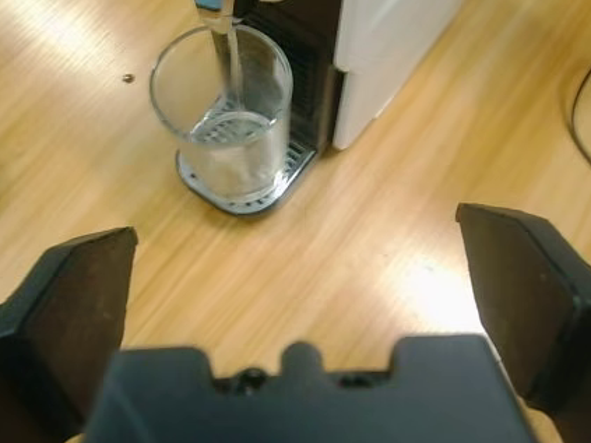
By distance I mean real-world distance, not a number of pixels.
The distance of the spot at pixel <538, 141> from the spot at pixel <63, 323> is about 14.1 in.
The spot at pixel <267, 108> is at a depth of 11.2 in.
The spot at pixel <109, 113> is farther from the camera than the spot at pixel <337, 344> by 2.2 in.
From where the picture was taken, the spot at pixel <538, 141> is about 13.2 in away.
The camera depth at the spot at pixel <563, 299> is 3.0 in.
